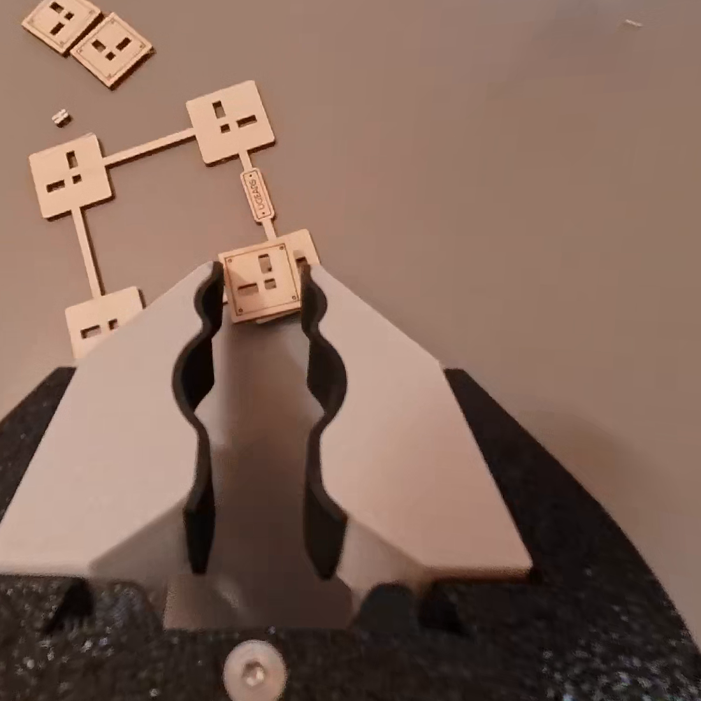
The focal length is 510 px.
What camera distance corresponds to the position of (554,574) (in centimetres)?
7.0

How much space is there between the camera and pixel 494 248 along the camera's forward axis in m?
0.17

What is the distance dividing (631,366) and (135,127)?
178 millimetres

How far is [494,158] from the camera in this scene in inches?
6.95

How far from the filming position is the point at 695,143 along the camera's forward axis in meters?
0.18

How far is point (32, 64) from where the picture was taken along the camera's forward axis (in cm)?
16.8

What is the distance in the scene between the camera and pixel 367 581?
0.242 ft

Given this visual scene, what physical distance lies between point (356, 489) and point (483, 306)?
10.6cm

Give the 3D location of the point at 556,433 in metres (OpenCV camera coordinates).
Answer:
(0.057, 0.023, 0.164)

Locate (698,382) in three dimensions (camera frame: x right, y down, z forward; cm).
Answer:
(9.7, 0.8, 17.0)

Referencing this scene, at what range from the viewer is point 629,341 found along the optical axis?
170mm

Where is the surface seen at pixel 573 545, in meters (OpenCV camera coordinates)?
(0.027, 0.025, 0.074)

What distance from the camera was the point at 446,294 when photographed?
0.17 meters

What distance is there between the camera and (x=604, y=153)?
0.589 feet
